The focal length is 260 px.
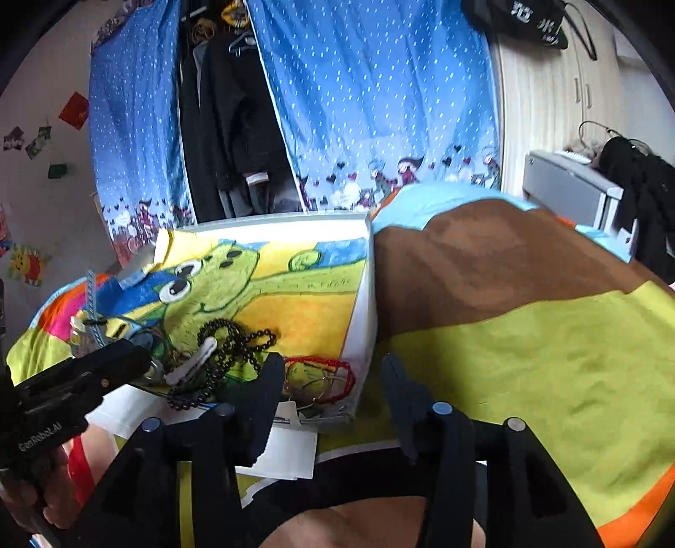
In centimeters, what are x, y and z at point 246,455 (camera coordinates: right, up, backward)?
(-2.5, -4.6, -6.1)

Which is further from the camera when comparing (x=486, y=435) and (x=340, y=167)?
(x=340, y=167)

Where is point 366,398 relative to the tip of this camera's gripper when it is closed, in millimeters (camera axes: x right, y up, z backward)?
(22, -37, -42)

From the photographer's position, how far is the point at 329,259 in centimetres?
29.1

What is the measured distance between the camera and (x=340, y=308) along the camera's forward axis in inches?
9.23

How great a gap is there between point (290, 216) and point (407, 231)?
150 millimetres

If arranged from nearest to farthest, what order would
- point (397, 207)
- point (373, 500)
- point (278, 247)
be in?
point (373, 500) → point (278, 247) → point (397, 207)

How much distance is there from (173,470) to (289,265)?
255 millimetres

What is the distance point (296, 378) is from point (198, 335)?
11.2 cm

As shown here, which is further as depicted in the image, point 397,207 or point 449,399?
point 397,207

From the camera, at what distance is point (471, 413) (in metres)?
0.14

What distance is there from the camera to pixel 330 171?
0.72 m

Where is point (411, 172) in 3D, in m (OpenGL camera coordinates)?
(0.221, 0.342, -0.651)

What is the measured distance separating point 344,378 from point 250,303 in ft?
0.42

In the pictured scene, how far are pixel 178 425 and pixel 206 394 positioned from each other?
0.12 m

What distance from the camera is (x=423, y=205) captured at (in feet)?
1.07

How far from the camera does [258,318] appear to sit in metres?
0.24

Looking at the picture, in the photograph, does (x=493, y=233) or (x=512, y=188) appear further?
(x=512, y=188)

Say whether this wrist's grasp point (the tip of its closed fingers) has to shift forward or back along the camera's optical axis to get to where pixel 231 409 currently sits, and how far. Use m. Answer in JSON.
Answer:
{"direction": "back", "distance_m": 0.056}

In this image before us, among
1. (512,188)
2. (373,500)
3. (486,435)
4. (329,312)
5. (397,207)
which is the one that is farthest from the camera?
(512,188)

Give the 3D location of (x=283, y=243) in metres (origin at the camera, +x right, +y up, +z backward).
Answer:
(-0.065, 0.066, -0.329)

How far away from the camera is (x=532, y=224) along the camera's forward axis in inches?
9.52

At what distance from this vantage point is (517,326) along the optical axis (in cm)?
16.3

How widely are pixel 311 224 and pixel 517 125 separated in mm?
789

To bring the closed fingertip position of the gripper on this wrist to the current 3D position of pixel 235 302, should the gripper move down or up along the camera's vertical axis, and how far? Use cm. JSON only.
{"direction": "up", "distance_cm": 2.8}

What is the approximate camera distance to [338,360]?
191 mm

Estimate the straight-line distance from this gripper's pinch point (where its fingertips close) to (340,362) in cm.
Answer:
6.0
